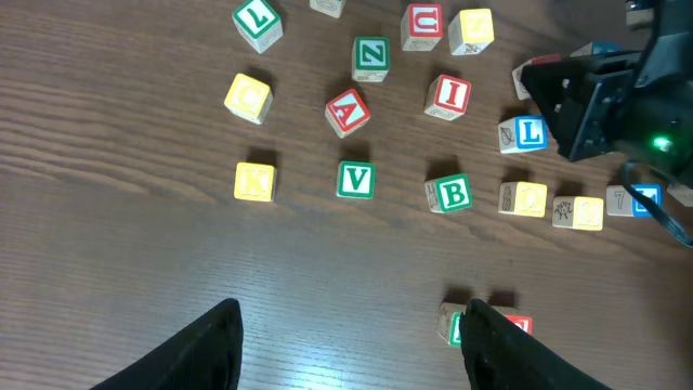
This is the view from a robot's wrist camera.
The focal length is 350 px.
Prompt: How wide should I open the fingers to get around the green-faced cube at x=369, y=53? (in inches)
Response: ~1.3in

